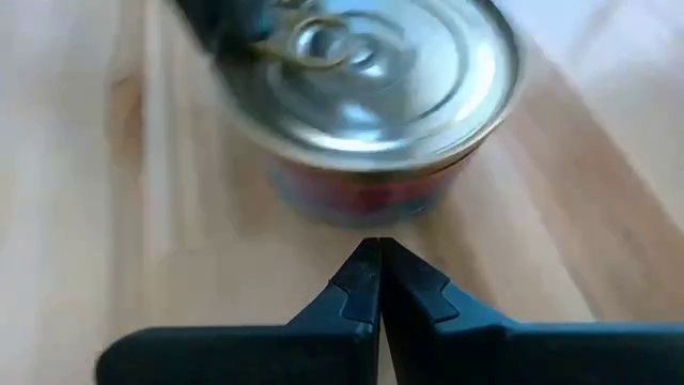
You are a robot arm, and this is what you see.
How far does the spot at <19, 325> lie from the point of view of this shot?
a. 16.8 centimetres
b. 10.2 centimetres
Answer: b
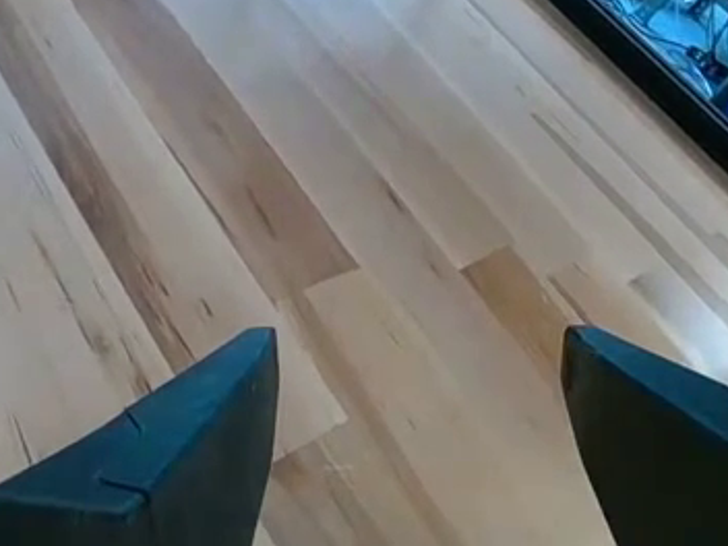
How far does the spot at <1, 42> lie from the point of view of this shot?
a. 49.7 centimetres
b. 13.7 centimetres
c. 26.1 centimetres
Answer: c
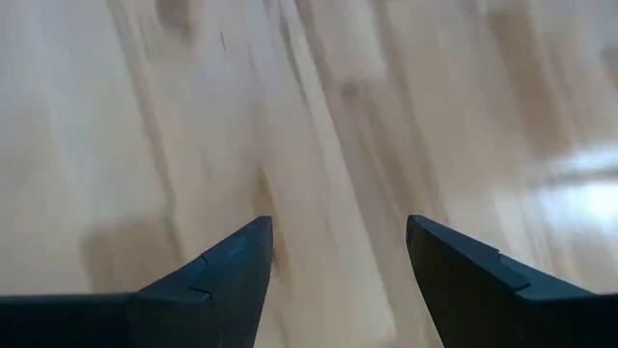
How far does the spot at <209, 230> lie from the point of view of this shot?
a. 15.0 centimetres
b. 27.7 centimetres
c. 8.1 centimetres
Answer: a
